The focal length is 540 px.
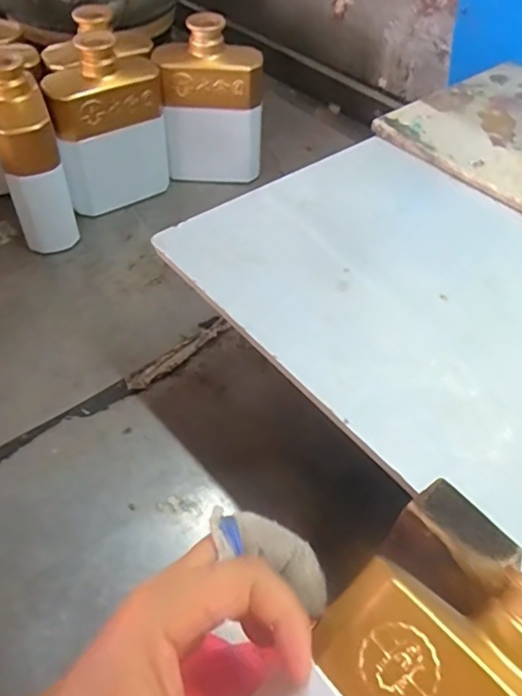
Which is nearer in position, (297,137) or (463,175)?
(463,175)

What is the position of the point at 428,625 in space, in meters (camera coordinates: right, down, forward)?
(0.059, 0.098, 0.193)

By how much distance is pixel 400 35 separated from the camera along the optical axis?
648 millimetres

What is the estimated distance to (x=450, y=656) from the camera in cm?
18.8

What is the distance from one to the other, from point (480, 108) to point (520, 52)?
0.544 feet

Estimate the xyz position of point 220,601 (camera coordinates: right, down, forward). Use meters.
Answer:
(-0.015, 0.093, 0.200)

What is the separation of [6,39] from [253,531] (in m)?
0.546

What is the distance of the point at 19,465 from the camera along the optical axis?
0.396m

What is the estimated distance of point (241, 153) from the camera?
58.6cm

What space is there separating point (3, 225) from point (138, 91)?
19.9 cm

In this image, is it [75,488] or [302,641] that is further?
[75,488]

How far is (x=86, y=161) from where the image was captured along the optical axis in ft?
1.750

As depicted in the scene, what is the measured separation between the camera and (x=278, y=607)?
202 millimetres

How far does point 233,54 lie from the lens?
0.533 metres

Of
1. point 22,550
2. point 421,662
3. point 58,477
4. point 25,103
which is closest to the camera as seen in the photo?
point 421,662

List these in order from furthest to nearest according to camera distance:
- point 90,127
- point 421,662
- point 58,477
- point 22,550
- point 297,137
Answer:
1. point 297,137
2. point 90,127
3. point 58,477
4. point 22,550
5. point 421,662

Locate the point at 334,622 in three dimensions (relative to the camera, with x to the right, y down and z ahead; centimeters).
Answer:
(2.8, 10.6, 20.9)

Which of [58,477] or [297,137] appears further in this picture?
[297,137]

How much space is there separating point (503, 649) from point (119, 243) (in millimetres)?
479

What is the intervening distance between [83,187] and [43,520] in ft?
1.106

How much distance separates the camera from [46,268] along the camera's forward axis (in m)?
0.529

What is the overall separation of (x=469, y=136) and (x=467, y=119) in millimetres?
31

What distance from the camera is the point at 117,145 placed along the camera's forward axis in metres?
0.540
